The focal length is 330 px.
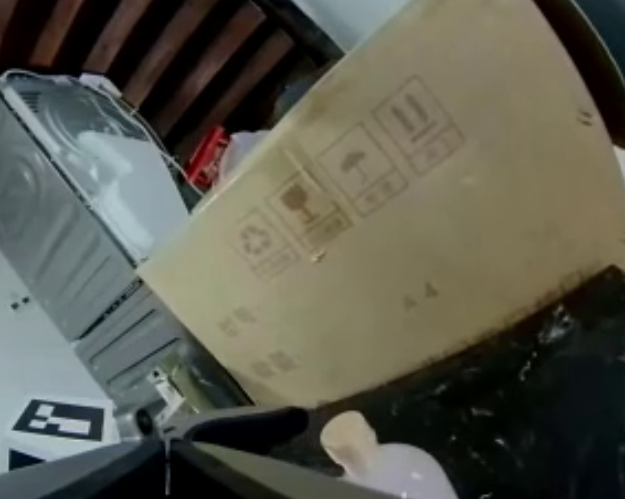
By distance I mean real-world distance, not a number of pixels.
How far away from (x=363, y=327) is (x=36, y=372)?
2.43 metres

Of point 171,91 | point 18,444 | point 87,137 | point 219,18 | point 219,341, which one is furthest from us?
point 171,91

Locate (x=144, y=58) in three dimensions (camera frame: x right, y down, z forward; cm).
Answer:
(-82.3, -107.7, 152.8)

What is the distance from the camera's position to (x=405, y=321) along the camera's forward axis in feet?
1.19

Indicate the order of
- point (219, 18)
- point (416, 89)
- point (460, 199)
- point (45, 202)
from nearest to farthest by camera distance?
1. point (416, 89)
2. point (460, 199)
3. point (45, 202)
4. point (219, 18)

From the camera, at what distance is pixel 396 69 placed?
0.898ft

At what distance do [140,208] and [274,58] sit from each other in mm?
1563

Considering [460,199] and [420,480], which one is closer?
[420,480]

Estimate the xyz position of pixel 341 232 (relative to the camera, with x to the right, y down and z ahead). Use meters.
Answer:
(0.027, -0.015, 0.330)

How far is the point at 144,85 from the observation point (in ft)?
5.21

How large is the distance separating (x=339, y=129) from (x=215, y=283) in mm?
210

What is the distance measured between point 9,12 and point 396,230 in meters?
1.75

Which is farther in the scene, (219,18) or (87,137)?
(219,18)

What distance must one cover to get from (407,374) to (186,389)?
0.896 ft

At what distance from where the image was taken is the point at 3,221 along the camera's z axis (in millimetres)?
737

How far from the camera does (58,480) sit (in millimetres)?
53

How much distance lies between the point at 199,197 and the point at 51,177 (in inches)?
18.33

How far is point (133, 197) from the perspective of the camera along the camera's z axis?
778 millimetres

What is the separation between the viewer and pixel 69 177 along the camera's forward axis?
0.68 metres

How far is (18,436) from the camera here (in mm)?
110

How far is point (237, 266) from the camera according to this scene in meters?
0.36

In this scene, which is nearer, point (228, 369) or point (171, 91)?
point (228, 369)

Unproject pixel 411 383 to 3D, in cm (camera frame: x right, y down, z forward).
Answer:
(11.4, 14.0, 36.8)
